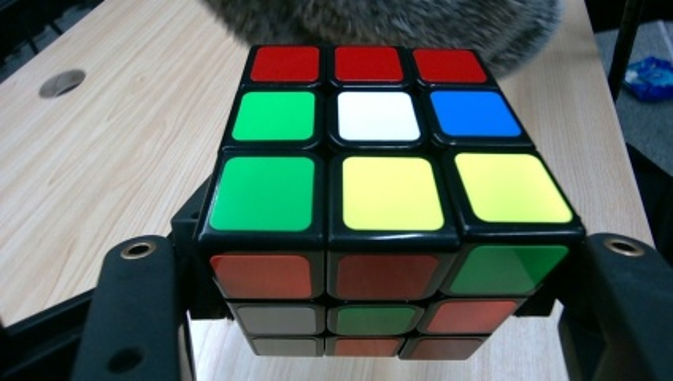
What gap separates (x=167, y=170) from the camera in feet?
0.881

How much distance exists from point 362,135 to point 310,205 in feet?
0.068

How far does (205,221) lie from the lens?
2.39 inches

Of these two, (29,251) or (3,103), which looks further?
(3,103)

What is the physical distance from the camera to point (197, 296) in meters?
0.079

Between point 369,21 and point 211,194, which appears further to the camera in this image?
point 369,21

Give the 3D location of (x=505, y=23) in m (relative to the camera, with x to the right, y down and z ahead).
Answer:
(0.064, -0.063, 0.129)

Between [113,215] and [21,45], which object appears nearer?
[113,215]

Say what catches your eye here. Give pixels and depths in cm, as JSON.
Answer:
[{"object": "cloth", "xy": [381, 19], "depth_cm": 12.3}, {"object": "cube", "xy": [381, 159], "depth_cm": 7.0}]

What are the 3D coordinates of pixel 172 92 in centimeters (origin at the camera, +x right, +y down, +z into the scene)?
(-15.9, -9.5, 33.1)

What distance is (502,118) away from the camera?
78 millimetres

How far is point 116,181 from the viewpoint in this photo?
26.9cm

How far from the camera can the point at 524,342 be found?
0.543ft

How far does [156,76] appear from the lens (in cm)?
35.2

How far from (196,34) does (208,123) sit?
16.5 cm

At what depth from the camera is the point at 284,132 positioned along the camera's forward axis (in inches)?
2.91

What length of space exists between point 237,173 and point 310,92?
0.028 metres

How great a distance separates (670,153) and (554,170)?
121.5cm
